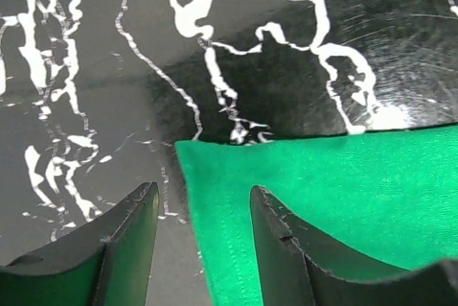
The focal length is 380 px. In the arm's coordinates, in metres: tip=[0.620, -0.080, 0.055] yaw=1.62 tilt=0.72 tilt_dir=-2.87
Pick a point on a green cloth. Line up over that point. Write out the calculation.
Green cloth: pixel (414, 199)
Spot straight below the gripper: (218, 172)
Error right in the picture ≈ 0.091 m
Error up in the picture ≈ -0.007 m
Picture right, in the arm's axes = (cos(yaw), sin(yaw)) = (cos(1.62), sin(1.62)) = (-0.049, 0.999)
Picture up, in the arm's axes = (-sin(yaw), cos(yaw)) = (-0.999, -0.049)
Move = error right × picture right + error up × picture up = 0.091 × (-0.049, 0.999) + (-0.007) × (-0.999, -0.049) = (0.003, 0.091) m
Goal = tip + move = (0.620, -0.080) + (0.003, 0.091) = (0.623, 0.011) m
Distance to move = √(0.003² + 0.091²) = 0.091 m
Lined up before the move (within 0.02 m)? 0.091 ≥ 0.02, so no
